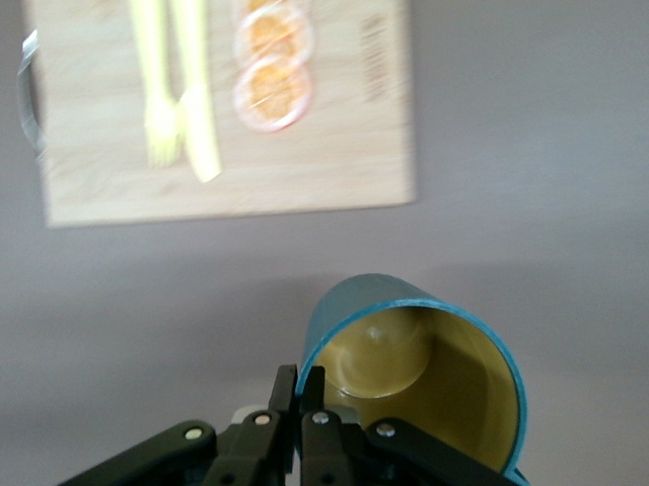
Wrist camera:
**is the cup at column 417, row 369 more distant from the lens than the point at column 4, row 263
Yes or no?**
No.

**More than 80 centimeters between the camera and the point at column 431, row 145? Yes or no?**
No.

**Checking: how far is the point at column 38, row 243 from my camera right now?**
37.8 centimeters.

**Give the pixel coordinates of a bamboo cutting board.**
column 222, row 112

